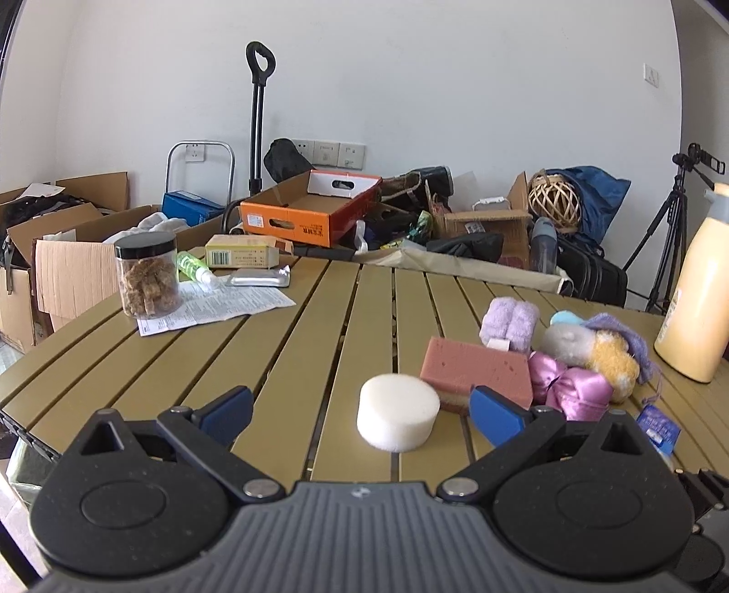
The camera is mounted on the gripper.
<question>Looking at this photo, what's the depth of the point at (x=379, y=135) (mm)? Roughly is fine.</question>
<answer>~1041 mm</answer>
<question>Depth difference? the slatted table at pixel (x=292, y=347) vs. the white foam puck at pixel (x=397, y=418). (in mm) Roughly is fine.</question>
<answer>~125 mm</answer>
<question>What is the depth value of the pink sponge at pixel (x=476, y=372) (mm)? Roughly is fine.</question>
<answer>~279 mm</answer>
